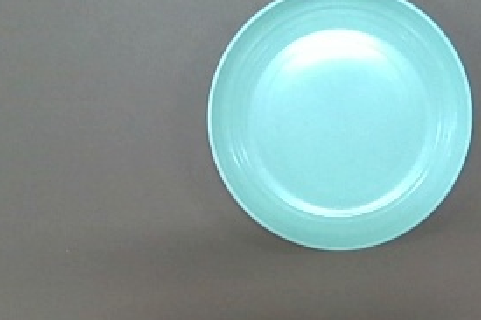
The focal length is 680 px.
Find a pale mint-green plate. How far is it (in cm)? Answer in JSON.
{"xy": [340, 93], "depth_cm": 52.1}
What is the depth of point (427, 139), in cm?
52.7
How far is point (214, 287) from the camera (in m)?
0.56
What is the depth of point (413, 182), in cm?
53.5
